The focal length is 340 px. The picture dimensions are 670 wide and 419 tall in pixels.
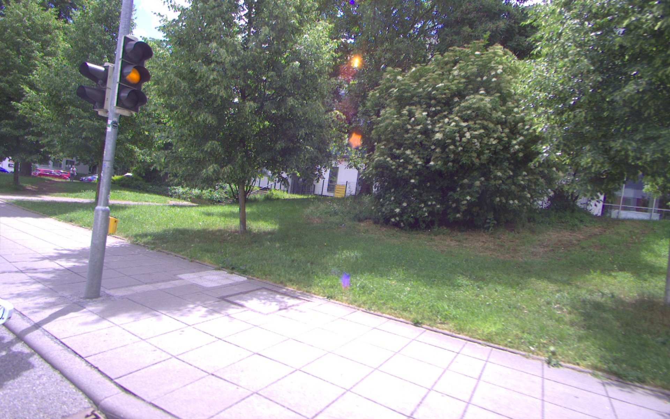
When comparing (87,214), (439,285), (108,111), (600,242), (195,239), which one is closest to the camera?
(108,111)

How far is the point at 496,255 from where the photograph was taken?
8.96 metres

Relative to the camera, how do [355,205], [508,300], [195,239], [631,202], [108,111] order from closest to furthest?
[108,111] < [508,300] < [195,239] < [355,205] < [631,202]

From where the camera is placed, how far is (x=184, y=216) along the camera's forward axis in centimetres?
1257

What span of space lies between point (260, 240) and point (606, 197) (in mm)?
7413

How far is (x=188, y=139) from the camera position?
812cm

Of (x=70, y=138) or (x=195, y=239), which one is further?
(x=70, y=138)

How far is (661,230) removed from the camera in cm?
1142

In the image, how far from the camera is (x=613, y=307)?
5273mm

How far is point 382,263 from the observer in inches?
284

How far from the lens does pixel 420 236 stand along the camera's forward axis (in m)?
11.1

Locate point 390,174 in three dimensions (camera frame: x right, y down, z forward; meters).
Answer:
(1.80, -1.42, 11.52)

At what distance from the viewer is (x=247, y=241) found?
8970 millimetres

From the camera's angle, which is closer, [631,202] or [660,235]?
[660,235]

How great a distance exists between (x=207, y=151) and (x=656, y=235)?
13349mm

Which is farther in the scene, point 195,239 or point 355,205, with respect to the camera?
point 355,205

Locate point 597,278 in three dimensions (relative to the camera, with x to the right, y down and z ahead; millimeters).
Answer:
(5460, 1188, 7198)

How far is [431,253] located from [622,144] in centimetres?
492

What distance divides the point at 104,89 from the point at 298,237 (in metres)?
6.24

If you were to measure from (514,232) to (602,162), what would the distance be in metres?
7.49

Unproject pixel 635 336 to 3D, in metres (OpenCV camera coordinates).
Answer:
(3.84, 1.45, 4.42)

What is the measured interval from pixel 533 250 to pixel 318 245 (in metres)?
5.90

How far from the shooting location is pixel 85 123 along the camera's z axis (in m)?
12.6
